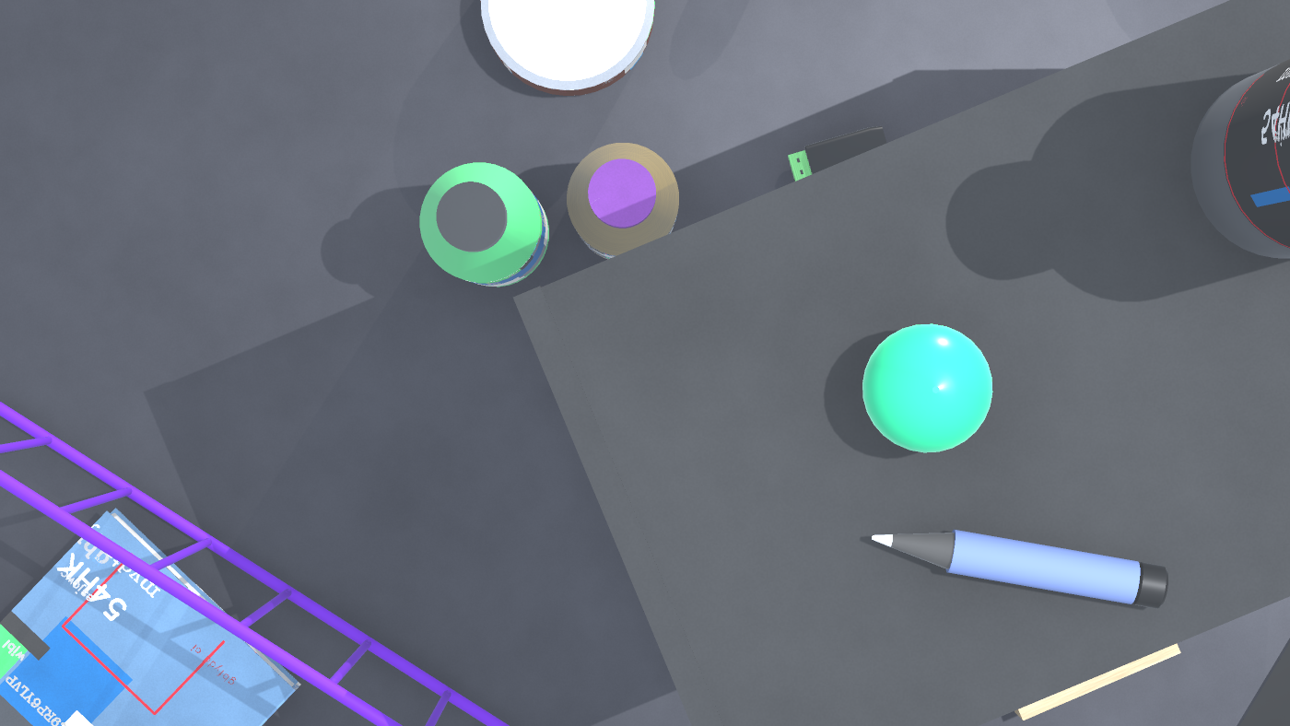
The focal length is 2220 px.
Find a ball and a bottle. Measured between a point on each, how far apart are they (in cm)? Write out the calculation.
Ball: pixel (927, 388), depth ≈ 66.5 cm
Bottle: pixel (484, 225), depth ≈ 95.7 cm
Difference in the image plane ≈ 16.8 cm
Depth difference = 95.7 − 66.5 = 29.2 cm
Distance = √(difference in the image plane² + depth difference²) = √(16.8² + 29.2²) = 33.7 cm
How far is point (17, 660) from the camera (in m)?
1.100
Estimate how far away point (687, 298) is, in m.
0.705
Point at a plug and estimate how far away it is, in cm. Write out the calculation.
Location: (835, 151)
Opposite edges: (791, 167), (882, 129)
Span in pixels = √((882 − 791)² + (167 − 129)²) = 99 px
Real span ≈ 4.9 cm
Distance from the camera = focal length × real span / span in pixels = 2220 × 4.9 / 99 = 109.9 cm
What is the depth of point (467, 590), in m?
1.119
